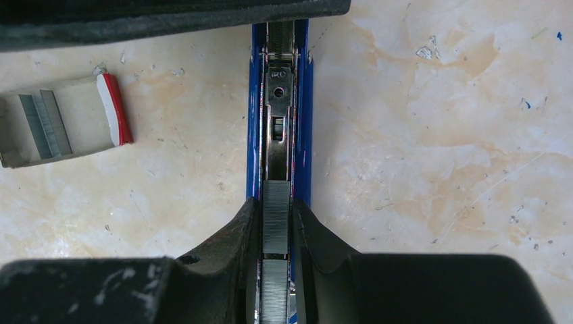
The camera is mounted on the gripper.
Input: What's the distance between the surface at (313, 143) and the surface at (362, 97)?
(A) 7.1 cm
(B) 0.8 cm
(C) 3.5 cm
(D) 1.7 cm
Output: (C)
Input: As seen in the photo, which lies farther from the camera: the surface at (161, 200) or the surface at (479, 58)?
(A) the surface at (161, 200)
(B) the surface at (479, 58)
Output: (A)
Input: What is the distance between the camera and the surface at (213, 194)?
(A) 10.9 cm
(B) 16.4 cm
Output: (B)
